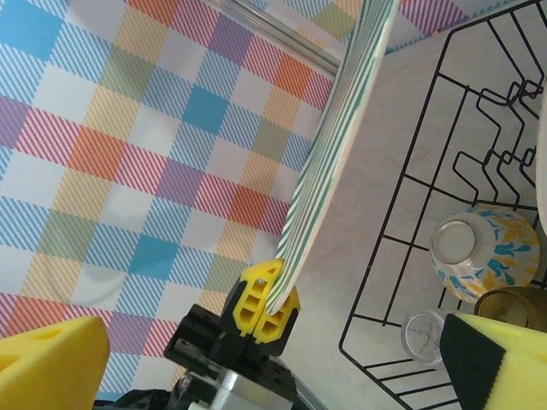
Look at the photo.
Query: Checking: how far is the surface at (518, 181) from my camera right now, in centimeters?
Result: Approx. 41.2 cm.
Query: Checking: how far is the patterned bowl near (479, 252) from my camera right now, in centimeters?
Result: Approx. 35.4 cm.
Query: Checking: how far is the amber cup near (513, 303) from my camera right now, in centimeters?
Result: Approx. 29.0 cm.
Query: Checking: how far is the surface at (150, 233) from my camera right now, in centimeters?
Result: Approx. 72.9 cm.
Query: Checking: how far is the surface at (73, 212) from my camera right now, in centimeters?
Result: Approx. 66.1 cm.
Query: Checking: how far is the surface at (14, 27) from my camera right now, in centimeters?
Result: Approx. 59.7 cm.
